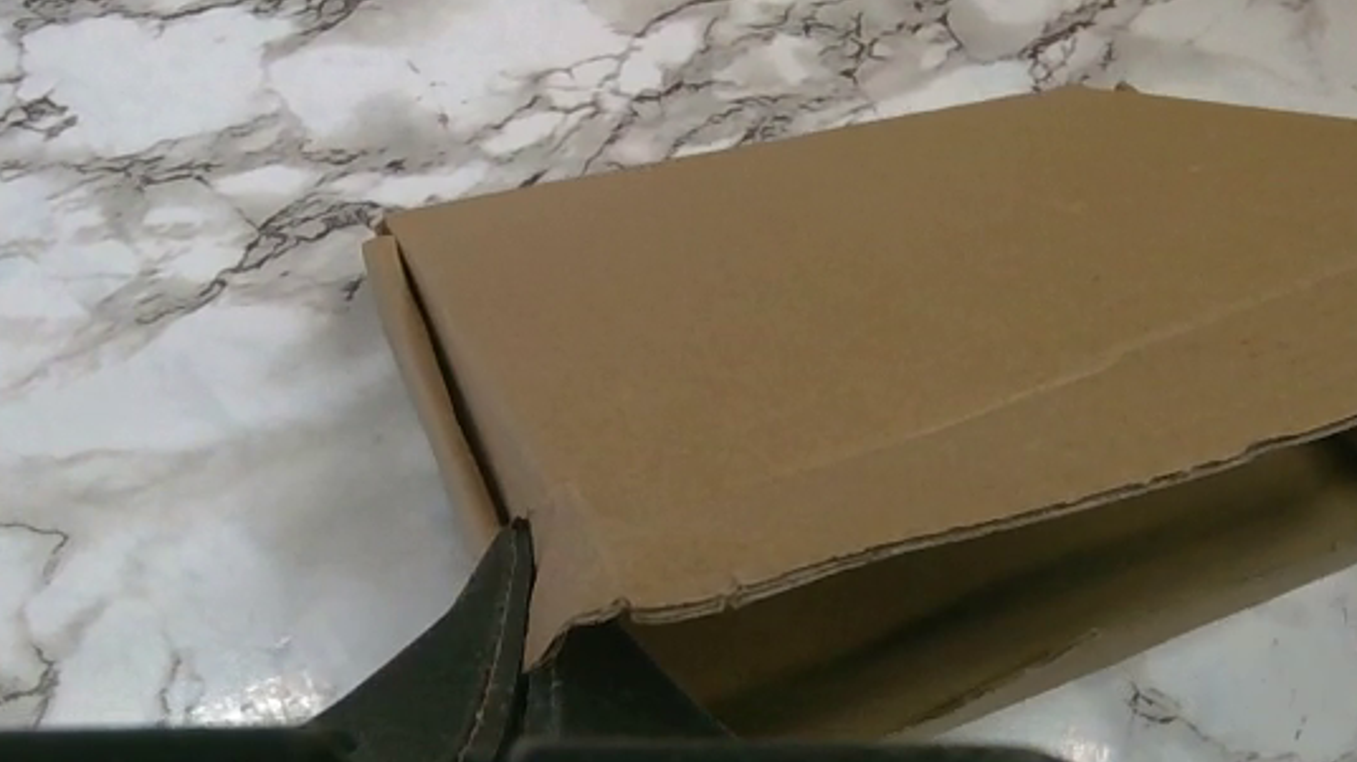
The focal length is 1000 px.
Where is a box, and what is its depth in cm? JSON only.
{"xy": [902, 520], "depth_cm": 11.0}
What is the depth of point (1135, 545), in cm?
22.6
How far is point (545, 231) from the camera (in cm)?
21.3
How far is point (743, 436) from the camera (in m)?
0.132
